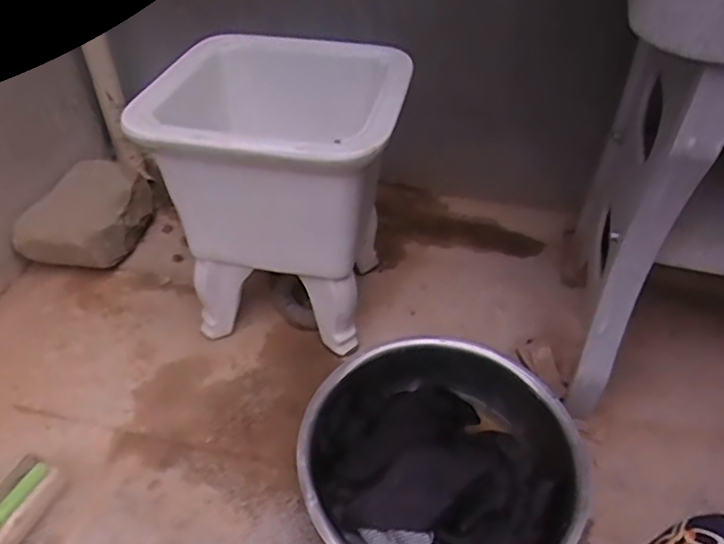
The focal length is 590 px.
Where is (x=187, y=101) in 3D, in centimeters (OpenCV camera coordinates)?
(-26.3, -25.7, 89.4)

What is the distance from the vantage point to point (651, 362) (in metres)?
0.892

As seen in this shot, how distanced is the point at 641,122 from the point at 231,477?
0.718 metres

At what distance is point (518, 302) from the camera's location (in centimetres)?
101.7

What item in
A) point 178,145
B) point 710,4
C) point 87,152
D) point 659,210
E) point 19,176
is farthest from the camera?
point 87,152

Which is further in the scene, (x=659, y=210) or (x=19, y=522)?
(x=19, y=522)

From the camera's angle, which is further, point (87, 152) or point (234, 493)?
point (87, 152)

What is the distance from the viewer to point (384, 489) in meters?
0.672

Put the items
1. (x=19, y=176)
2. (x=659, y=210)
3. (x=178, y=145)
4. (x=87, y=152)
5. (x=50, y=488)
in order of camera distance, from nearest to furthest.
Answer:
(x=659, y=210) → (x=178, y=145) → (x=50, y=488) → (x=19, y=176) → (x=87, y=152)

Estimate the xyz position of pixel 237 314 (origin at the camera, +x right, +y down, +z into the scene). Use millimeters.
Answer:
(-206, 70, 982)

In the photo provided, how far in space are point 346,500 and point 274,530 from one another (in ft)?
0.456

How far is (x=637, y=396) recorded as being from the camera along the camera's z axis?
869 millimetres

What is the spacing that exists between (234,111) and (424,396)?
1.716 feet

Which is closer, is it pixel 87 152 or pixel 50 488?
pixel 50 488

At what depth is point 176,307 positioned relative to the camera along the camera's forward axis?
100.1cm

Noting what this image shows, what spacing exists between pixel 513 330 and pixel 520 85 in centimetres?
47.2

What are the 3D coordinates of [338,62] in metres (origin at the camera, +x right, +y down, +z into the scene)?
(-0.034, -0.301, 0.853)

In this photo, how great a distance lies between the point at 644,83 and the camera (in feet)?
2.581

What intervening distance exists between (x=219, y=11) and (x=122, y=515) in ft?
2.817

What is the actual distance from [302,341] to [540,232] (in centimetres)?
51.3

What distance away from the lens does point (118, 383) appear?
90.4cm

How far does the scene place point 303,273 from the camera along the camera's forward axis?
85.0cm

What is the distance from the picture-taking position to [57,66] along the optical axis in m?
1.089
